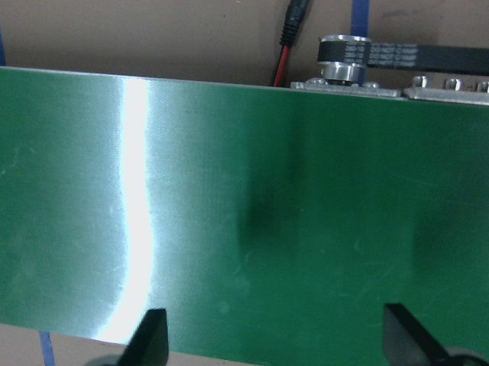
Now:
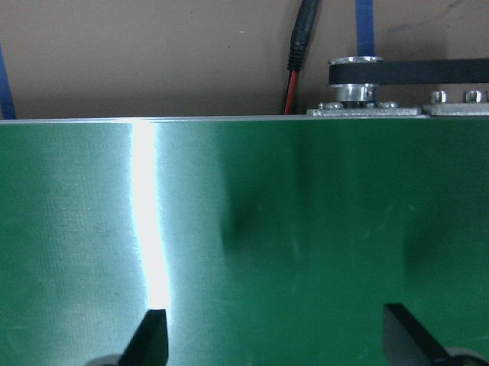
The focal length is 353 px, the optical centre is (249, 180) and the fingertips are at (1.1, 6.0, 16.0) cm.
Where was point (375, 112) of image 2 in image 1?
[356, 90]
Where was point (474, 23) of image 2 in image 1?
[467, 15]
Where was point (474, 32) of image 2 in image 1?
[466, 25]
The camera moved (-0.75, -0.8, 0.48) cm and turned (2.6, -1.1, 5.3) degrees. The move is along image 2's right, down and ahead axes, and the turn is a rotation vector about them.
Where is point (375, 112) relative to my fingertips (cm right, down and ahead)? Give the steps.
In image 1: (356, 90)
Lens distortion: small
With the camera's turn undone = (356, 90) rotated by (-2.6, 1.1, -5.3) degrees = (354, 97)
Shift in x = 354 − 375 = -21 px
Pixels from centre = 354 − 249 = 105 px
Depth = (focal length × move right − pixels from centre × move ahead) / shift = (353 × (-0.75) − 105 × 0.48) / (-21) = (-264.75 − 50.4) / (-21) = -315.15 / (-21) = 15.0 cm
Right of the camera = (x − centre x) × depth / focal length = (375 − 249) × 15.0 / 353 = 5.4 cm
Down from the camera = (y − centre y) × depth / focal length = (112 − 180) × 15.0 / 353 = -2.9 cm
From the fingertips = (right, down, depth) − fingertips = (5.4, -2.9, 15.0) − (1.1, 6.0, 16.0) = (4.3, -8.9, -1.0) cm
If I closed now, would that point be between the fingertips? no
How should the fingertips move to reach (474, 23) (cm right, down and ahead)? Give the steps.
In image 1: (467, 15)
Lens distortion: small
With the camera's turn undone = (467, 15) rotated by (-2.6, 1.1, -5.3) degrees = (456, 13)
Shift in x = 456 − 474 = -18 px
Pixels from centre = 456 − 249 = 207 px
Depth = (focal length × move right − pixels from centre × move ahead) / shift = (353 × (-0.75) − 207 × 0.48) / (-18) = (-264.75 − 99.36) / (-18) = -364.11 / (-18) = 20.2 cm
Right of the camera ≈ 13.0 cm
Down from the camera ≈ -9.1 cm
From the fingertips = (right, down, depth) − fingertips = (13.0, -9.1, 20.2) − (1.1, 6.0, 16.0) = (11.9, -15.1, 4.2) cm
If I closed now, would that point be between the fingertips? no
